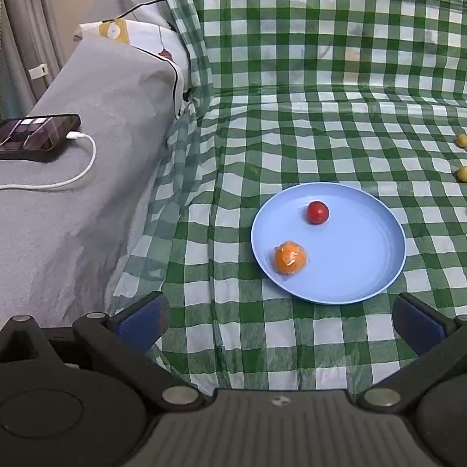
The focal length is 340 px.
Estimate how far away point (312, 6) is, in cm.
61.2
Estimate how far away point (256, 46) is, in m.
0.660
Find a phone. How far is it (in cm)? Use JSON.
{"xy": [27, 136], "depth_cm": 31.9}
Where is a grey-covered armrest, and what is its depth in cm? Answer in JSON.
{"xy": [64, 194], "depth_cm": 30.4}
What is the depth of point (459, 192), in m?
0.521
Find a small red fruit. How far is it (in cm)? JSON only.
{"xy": [317, 212], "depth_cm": 45.6}
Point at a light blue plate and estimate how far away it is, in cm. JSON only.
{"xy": [362, 274], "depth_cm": 41.0}
